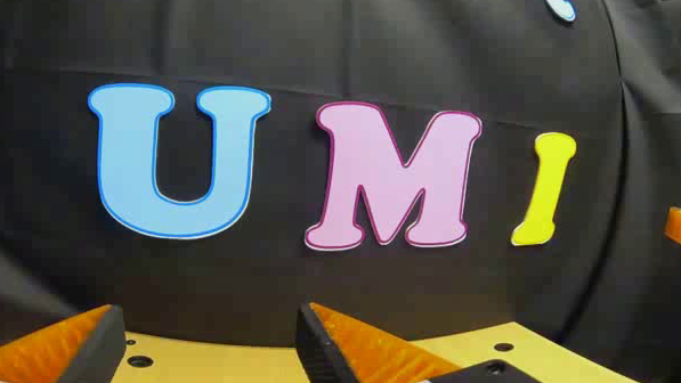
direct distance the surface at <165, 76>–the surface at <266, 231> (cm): 35
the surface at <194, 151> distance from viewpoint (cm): 57
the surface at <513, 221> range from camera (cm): 78
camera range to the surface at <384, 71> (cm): 64
